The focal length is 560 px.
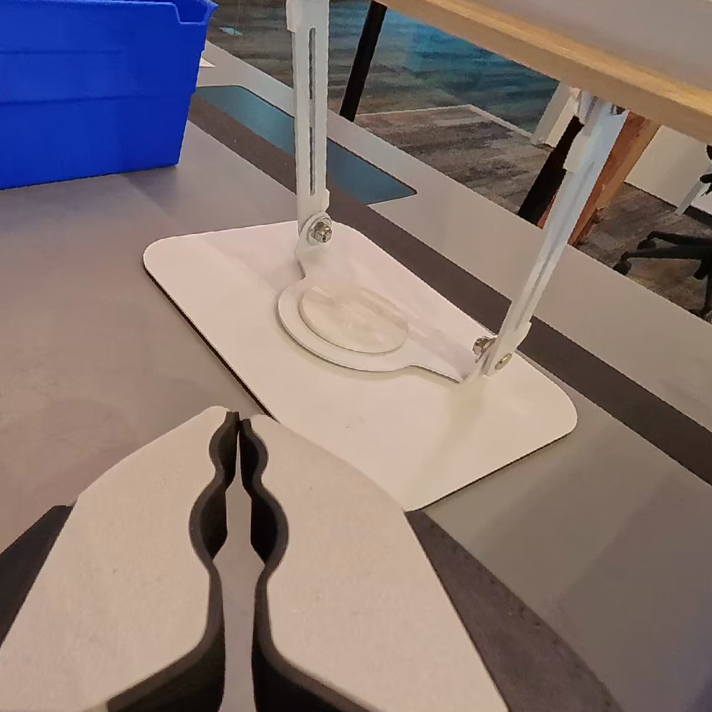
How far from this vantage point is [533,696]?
6.7 centimetres

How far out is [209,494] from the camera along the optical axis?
0.09 m

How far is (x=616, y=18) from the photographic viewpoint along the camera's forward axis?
0.18 m

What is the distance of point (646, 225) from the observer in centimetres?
344.2

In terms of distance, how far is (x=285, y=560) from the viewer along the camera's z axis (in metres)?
0.08

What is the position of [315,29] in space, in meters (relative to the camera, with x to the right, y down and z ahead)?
(-0.025, -0.145, 0.290)

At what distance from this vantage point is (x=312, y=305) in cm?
32.3

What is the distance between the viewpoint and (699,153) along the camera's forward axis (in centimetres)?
369.5

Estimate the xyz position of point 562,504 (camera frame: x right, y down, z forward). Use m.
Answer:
(0.090, 0.071, 0.276)

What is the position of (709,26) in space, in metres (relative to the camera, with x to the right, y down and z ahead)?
(0.075, -0.071, 0.163)

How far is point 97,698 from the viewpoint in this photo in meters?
0.06

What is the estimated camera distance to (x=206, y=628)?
0.220 ft
